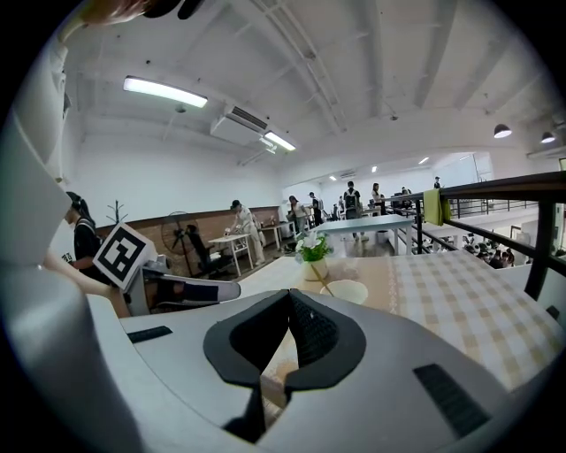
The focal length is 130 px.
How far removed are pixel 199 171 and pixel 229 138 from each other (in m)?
1.191

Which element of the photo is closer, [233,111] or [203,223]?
[233,111]

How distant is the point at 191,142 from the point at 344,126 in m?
4.048

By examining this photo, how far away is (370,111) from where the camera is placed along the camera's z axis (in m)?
2.573

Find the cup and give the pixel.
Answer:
(350, 290)

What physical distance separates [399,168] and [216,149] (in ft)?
19.730

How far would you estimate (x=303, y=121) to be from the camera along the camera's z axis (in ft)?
9.607

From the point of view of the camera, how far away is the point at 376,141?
10.047ft

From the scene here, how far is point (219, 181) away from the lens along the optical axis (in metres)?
3.188

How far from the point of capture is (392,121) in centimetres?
263.4

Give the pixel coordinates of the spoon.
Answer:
(325, 286)

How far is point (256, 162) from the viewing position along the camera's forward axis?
4.189 metres

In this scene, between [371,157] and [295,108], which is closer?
[295,108]

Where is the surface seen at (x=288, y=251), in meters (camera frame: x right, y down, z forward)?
(-0.003, 0.683, 3.603)

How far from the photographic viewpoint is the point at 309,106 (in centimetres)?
241.1

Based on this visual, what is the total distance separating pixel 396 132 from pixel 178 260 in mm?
6324

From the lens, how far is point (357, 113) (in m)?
2.684

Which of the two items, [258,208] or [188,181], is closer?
[188,181]

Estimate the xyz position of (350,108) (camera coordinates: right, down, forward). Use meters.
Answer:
(1.522, -2.920, 2.497)
